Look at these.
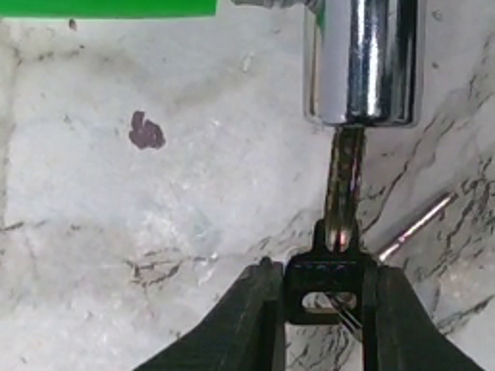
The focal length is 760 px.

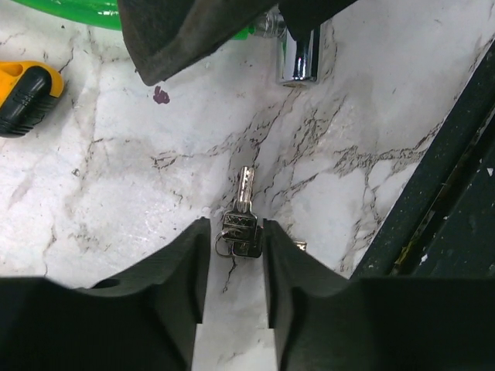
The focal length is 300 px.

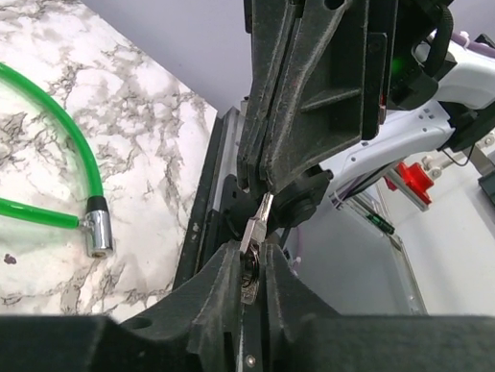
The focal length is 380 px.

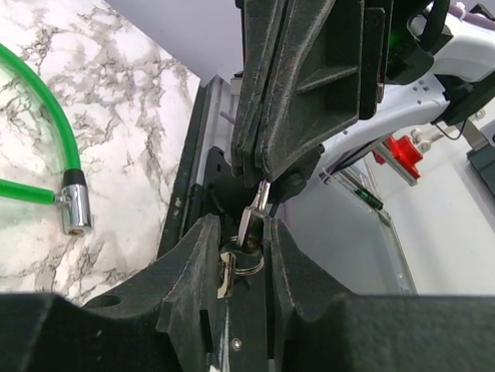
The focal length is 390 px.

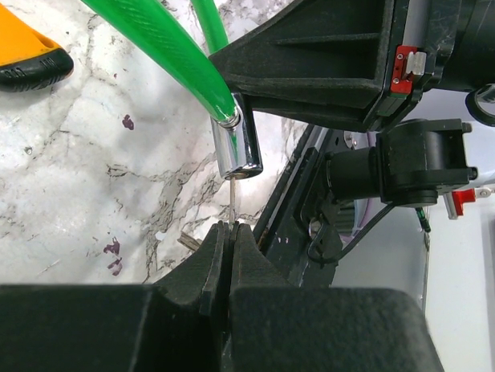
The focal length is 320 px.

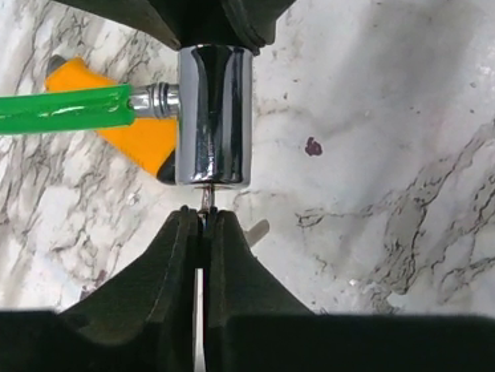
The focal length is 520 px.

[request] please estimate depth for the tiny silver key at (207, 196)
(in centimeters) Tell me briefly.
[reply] Approximately 14.9 cm.
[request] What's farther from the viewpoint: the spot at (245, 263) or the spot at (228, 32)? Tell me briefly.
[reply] Looks like the spot at (228, 32).
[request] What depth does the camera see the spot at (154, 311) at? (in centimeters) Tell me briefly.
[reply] Close to 7.8 cm.
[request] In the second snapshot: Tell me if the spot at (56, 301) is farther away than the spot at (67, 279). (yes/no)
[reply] No.
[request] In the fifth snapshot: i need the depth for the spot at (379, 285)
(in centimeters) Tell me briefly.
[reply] I'd estimate 52.6 cm.
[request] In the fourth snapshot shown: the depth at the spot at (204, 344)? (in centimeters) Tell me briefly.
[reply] The spot at (204, 344) sits about 10.0 cm away.
